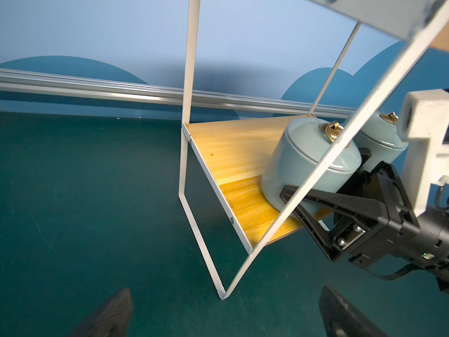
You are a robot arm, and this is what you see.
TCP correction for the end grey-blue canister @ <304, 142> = 7.0cm to the right, 4.0cm up
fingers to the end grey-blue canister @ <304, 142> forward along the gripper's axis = 10.1cm
